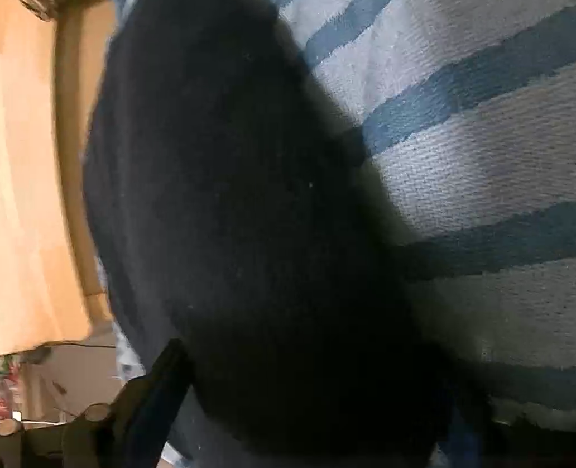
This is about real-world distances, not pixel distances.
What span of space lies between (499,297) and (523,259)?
13mm

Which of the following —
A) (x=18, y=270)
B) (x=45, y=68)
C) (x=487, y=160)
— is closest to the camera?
(x=487, y=160)

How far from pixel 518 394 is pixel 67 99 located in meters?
0.581

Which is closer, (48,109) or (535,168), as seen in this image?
(535,168)

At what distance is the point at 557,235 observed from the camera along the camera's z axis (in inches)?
2.41

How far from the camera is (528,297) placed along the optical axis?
70 mm

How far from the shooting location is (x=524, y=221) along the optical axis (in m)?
0.068

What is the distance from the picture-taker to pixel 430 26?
0.067 meters

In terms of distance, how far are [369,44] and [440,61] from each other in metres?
0.024

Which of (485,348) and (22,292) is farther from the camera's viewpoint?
(22,292)

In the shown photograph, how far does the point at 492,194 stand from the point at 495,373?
52mm

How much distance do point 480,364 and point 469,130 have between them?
0.217 ft

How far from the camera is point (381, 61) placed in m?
0.084

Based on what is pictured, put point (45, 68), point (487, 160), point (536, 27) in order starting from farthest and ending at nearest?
point (45, 68), point (487, 160), point (536, 27)

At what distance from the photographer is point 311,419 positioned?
0.272ft

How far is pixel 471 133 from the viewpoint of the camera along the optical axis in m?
0.071

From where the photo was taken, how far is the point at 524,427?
72 millimetres

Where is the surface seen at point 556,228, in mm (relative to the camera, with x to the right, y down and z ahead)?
(61, -2, 61)

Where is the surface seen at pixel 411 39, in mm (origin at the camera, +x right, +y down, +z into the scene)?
(31, -50, 74)

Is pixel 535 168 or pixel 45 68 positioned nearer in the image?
pixel 535 168

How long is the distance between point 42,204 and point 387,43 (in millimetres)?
564

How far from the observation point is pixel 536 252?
0.219 ft

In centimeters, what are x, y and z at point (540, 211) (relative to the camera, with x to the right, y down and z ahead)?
(5.8, -0.6, 6.4)
